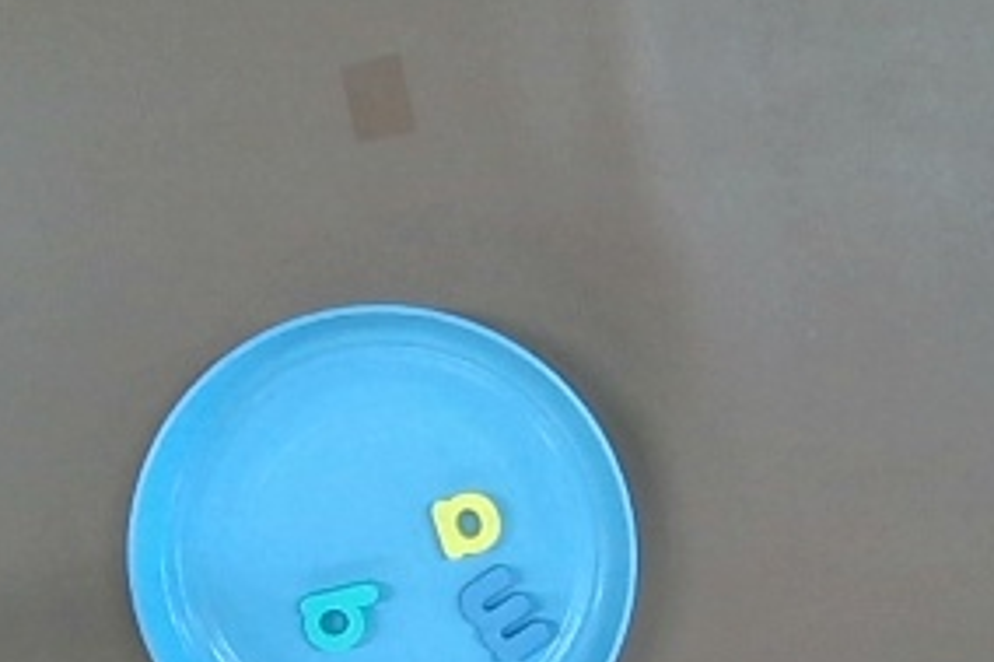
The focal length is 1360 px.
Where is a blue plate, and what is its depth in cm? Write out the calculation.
Location: (383, 520)
Edges: (131, 556), (635, 556)
Span in the image = 635 − 131 = 504 px
Physical span ≈ 19.7 cm
Depth = focal length × physical span / span in the image = 1360 × 19.7 / 504 = 53.2 cm
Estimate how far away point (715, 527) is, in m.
0.55
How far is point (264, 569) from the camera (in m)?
0.55
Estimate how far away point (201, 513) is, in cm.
54.0
